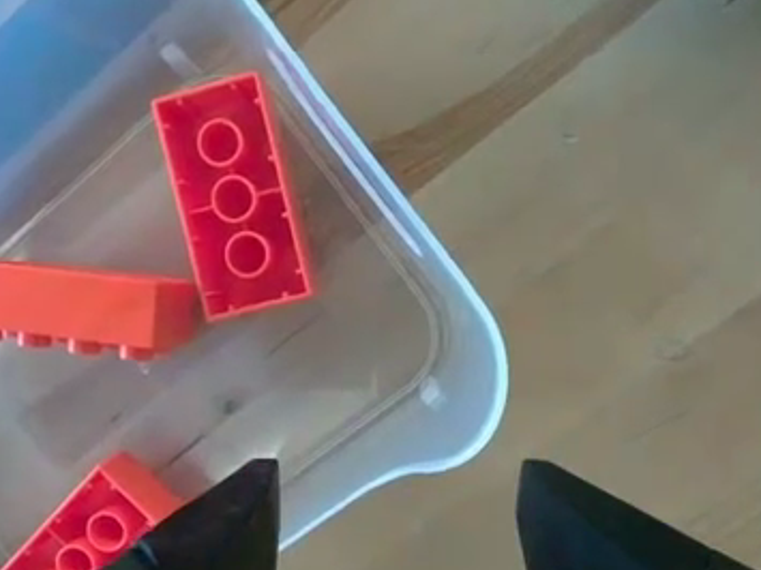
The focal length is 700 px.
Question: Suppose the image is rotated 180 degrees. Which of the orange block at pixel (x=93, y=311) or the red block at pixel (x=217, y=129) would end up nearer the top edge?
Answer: the orange block

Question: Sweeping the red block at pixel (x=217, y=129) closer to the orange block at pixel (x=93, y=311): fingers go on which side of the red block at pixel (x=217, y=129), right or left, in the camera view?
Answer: right

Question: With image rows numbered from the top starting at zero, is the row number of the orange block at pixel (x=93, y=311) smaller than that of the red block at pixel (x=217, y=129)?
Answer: no

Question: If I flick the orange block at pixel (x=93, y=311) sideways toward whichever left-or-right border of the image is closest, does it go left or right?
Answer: left

